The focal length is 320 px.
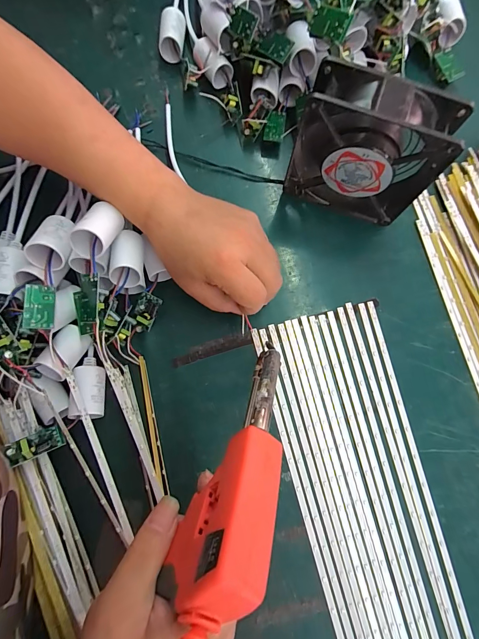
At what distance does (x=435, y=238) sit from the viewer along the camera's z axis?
342 mm

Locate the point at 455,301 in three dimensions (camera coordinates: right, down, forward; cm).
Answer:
(22.3, -1.9, 33.1)

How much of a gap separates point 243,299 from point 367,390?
0.525ft

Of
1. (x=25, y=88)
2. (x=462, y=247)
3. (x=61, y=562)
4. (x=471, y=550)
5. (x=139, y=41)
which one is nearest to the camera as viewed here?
(x=25, y=88)

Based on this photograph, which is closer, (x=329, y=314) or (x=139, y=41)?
(x=329, y=314)

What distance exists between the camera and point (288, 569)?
0.276m

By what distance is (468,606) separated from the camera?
0.277 m

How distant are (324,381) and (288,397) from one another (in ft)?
0.128

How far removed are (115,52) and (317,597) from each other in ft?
1.966

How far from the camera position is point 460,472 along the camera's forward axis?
0.298 m

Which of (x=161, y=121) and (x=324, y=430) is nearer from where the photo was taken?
(x=324, y=430)

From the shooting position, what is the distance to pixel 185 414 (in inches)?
11.83

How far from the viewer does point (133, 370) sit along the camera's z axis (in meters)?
0.302

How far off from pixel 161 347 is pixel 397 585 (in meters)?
0.300

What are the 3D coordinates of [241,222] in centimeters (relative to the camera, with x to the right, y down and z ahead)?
(0.2, -7.7, 25.6)

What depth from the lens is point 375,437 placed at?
0.994 feet

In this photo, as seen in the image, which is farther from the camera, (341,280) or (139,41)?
(139,41)

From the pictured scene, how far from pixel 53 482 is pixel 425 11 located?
0.594 metres

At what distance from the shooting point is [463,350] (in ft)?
1.054

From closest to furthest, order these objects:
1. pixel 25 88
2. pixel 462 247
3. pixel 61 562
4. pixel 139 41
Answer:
pixel 25 88, pixel 61 562, pixel 462 247, pixel 139 41

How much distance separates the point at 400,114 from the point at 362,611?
399mm

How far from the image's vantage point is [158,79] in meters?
0.374

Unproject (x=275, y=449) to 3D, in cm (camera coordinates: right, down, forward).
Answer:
(2.1, 7.7, 18.7)
